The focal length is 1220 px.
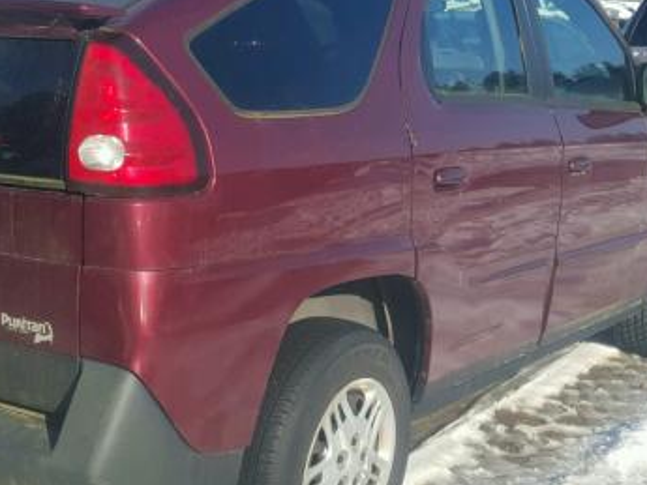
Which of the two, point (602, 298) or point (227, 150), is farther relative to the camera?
point (602, 298)

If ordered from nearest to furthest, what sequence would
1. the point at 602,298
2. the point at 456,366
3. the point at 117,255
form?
the point at 117,255, the point at 456,366, the point at 602,298

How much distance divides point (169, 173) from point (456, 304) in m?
1.36

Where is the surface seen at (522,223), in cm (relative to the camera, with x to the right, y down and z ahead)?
(66, -6, 414)

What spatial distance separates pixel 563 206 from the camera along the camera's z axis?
4.43m

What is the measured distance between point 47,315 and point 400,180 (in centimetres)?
113

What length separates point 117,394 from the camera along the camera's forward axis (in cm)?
272

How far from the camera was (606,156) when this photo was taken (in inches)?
187

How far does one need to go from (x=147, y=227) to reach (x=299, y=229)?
0.50 meters

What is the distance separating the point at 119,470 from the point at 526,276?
76.2 inches

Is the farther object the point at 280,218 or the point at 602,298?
the point at 602,298

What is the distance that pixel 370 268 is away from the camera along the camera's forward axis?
3.34 m

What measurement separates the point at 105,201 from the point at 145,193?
9 centimetres

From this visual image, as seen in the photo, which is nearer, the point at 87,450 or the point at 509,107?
the point at 87,450

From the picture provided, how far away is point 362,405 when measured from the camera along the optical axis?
3.48 m

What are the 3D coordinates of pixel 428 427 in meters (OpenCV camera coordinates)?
(0.41, 0.73, 4.85)

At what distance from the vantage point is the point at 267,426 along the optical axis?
3.12 metres

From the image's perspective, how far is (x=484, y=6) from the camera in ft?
13.5

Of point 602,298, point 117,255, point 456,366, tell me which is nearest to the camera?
point 117,255

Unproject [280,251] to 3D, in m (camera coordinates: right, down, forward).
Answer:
(-0.11, 0.02, 3.03)

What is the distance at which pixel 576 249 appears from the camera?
15.2 feet

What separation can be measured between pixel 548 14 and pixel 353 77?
4.81 ft

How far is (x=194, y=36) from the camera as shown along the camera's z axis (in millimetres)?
2910
